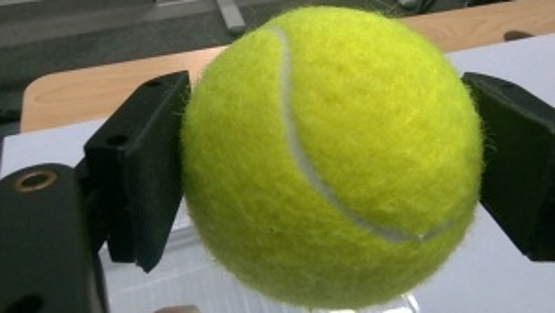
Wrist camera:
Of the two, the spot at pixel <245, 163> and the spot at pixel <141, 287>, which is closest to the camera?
The spot at pixel <245, 163>

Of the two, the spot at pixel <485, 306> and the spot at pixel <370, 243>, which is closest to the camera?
The spot at pixel <370, 243>

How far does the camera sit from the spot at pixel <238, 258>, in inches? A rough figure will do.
Roughly 3 inches

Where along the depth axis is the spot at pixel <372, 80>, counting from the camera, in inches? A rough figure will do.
Roughly 3 inches

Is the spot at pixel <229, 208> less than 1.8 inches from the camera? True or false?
False

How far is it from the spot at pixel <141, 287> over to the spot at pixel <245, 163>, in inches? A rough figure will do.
Roughly 8 inches

